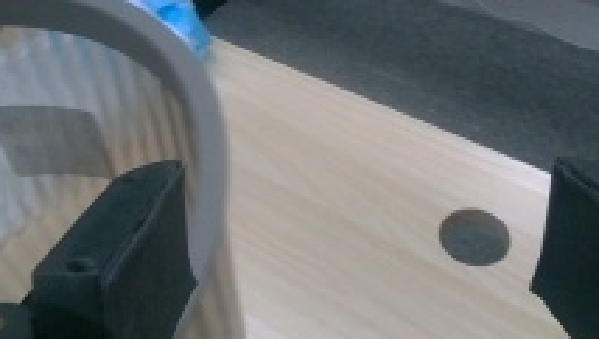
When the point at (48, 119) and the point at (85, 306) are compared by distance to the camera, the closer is the point at (85, 306).
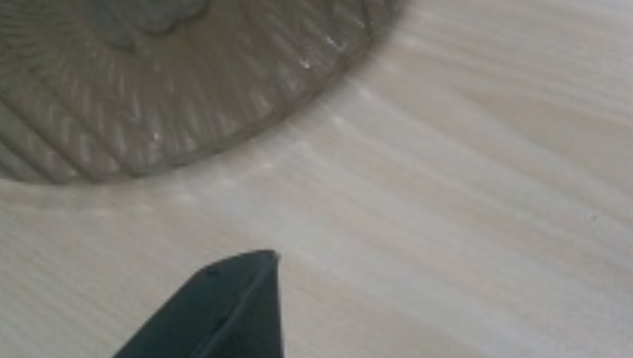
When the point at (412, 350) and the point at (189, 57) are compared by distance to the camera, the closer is the point at (412, 350).
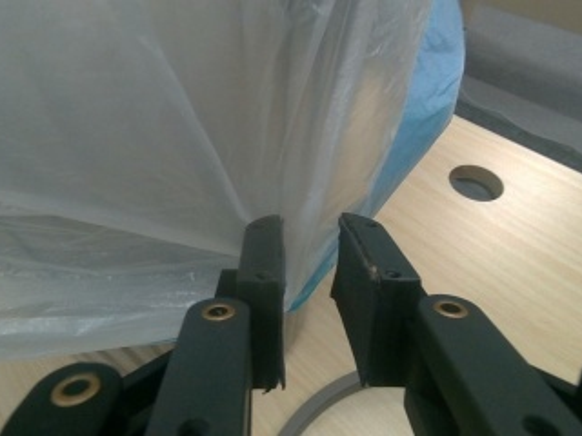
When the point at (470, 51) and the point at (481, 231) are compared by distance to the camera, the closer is the point at (481, 231).
